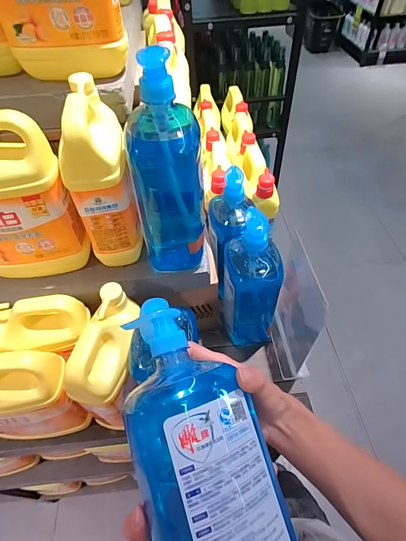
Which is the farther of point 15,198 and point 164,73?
point 15,198

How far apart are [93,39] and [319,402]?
1525 mm

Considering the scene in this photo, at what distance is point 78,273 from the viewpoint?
1.599ft

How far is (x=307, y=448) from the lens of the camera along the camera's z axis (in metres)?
0.324

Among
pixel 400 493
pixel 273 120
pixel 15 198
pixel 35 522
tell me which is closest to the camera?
pixel 400 493

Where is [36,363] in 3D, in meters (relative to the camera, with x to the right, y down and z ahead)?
(-0.199, 0.112, 0.378)

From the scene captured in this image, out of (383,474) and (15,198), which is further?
(15,198)

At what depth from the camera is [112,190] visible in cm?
37.2

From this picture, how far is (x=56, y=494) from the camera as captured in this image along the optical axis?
43.68 inches

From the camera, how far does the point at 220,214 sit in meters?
0.561

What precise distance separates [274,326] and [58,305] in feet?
1.316

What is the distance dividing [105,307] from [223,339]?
0.907 ft

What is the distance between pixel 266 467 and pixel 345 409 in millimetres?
1361

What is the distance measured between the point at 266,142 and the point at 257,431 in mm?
1062

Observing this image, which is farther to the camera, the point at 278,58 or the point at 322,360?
the point at 322,360

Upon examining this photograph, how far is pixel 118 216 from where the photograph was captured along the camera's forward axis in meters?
0.402

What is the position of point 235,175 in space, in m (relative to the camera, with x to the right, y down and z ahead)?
(0.052, -0.154, 0.512)

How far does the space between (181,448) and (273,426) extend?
0.131 meters

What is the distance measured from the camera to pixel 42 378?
1.252 ft

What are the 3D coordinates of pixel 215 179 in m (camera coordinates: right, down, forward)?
(0.024, -0.172, 0.595)

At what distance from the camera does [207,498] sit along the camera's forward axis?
0.227 meters

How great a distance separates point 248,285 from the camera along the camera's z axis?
477 mm

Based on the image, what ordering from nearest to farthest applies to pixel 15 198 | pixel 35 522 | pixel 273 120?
1. pixel 15 198
2. pixel 273 120
3. pixel 35 522
